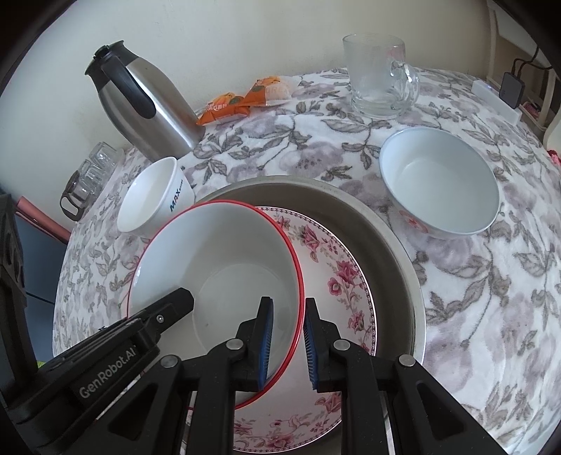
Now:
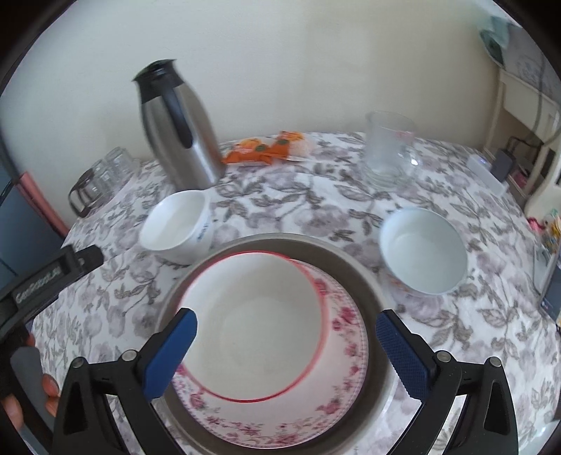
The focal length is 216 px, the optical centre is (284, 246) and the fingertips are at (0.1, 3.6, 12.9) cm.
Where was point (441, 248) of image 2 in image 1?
[462, 176]
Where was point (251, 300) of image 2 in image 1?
[221, 266]
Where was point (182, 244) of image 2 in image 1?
[153, 217]
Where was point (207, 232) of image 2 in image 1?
[181, 198]
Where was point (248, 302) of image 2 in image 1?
[218, 270]
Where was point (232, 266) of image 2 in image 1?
[187, 227]
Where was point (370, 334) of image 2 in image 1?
[379, 297]
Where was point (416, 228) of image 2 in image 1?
[426, 152]
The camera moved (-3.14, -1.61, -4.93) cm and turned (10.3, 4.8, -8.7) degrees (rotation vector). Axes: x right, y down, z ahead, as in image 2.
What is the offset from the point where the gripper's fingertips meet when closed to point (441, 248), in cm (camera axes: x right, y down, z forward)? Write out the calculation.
In image 1: (462, 176)
Lens distortion: too large to triangulate
Depth by eye ≈ 21.6 cm
Right of the camera ≈ 19.4 cm
Down from the camera ≈ 0.2 cm
From the fingertips = (right, down, depth) - fingertips = (19.4, 0.2, 21.6) - (0.1, 3.6, 12.9) = (19.3, -3.4, 8.7) cm
Is that point where the fingertips would close? no
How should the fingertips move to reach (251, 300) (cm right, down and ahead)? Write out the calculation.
In image 1: (221, 266)
Lens distortion: small
Corrected for the turn = (221, 266) rotated by (-10.3, -4.8, 8.7) degrees = (193, 295)
Shift in x = 193 - 251 = -58 px
Pixels from centre = 193 - 284 = -91 px
Depth = (focal length × move right - pixels from centre × move ahead) / shift = (216 × (-3.14) - (-91) × (-4.93)) / (-58) = (-678.24 - 448.63) / (-58) = -1126.87 / (-58) = 19.4 cm
Right of the camera = (x - centre x) × depth / focal length = (251 - 284) × 19.4 / 216 = -3.0 cm
Down from the camera = (y - centre y) × depth / focal length = (300 - 246) × 19.4 / 216 = 4.8 cm
From the fingertips = (right, down, depth) - fingertips = (-3.0, 4.8, 19.4) - (0.1, 3.6, 12.9) = (-3.1, 1.2, 6.5) cm
Is that point where the fingertips would close? no
